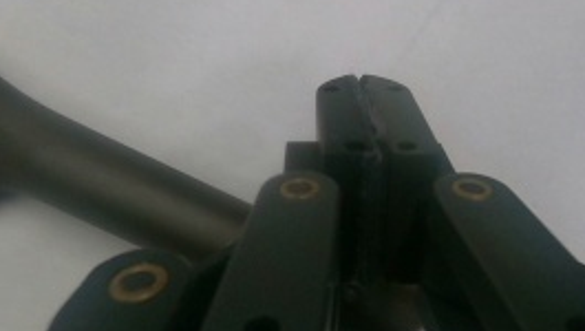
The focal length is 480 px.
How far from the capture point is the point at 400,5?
0.14 meters

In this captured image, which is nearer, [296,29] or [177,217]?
[177,217]

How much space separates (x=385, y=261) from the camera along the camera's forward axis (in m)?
0.09

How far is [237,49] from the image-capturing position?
0.13 metres

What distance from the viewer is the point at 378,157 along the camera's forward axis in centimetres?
8.4

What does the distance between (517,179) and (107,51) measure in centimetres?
11.7

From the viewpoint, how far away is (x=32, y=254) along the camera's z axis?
0.376 feet

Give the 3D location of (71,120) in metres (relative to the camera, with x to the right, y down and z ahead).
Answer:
(-0.054, -0.011, 0.121)

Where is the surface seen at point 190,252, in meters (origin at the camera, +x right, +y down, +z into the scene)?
(-0.021, 0.019, 0.104)

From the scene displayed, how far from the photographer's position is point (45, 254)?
0.377ft

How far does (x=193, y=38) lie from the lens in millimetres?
129

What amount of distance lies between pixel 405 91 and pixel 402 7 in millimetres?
46

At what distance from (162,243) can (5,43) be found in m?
0.07

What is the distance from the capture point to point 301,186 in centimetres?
8.3

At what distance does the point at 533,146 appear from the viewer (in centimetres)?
13.6

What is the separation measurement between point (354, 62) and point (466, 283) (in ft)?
0.27

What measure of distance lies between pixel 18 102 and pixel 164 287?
0.07m

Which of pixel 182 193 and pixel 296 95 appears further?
pixel 296 95

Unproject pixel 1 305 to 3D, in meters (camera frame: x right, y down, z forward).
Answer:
(-0.065, 0.031, 0.112)

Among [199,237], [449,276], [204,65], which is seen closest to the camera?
[449,276]

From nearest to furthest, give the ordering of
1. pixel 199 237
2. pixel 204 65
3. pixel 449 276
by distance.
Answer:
pixel 449 276 → pixel 199 237 → pixel 204 65

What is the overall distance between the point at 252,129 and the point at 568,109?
0.10 m
